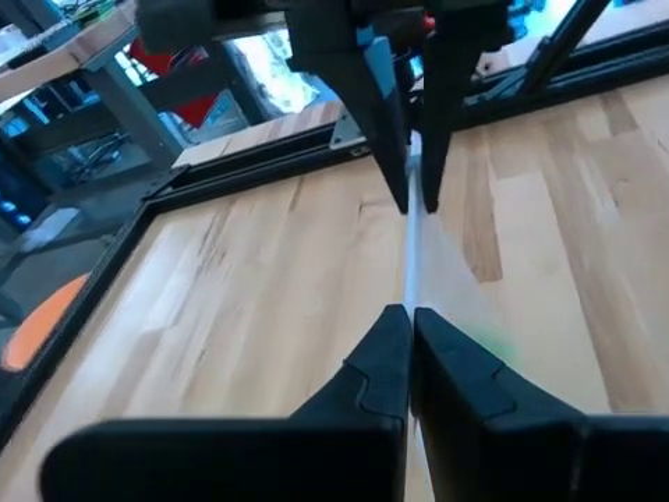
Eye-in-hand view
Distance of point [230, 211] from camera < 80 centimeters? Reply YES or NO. YES.
